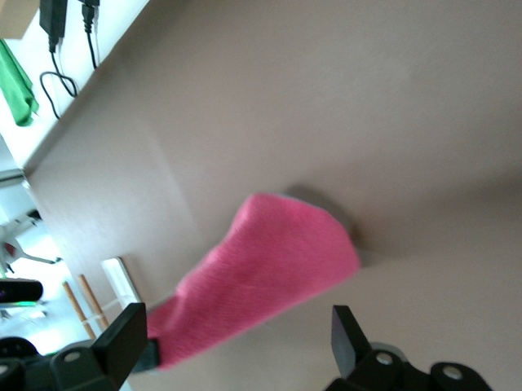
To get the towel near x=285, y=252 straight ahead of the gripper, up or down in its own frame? down
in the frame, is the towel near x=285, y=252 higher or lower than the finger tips higher
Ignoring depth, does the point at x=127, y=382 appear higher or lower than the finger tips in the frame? lower
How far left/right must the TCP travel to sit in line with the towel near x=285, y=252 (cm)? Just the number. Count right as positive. 4.2
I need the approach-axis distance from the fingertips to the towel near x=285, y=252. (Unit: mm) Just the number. 235
